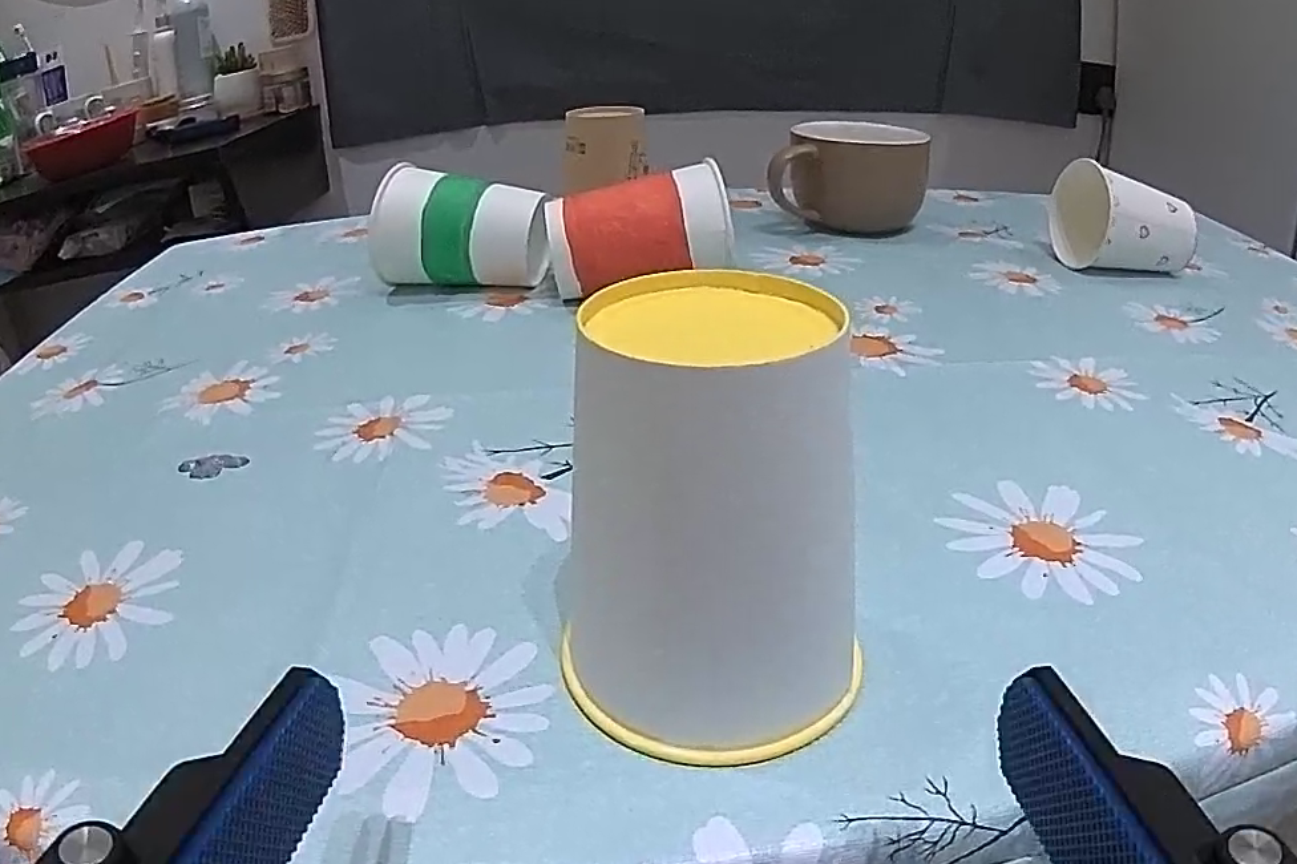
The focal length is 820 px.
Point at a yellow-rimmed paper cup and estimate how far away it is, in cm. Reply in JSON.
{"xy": [708, 590], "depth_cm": 15.4}
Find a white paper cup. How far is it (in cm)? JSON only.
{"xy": [451, 230], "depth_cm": 41.6}
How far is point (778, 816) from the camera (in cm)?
15.6
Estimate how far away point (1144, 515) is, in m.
0.243
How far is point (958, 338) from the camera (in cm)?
37.4
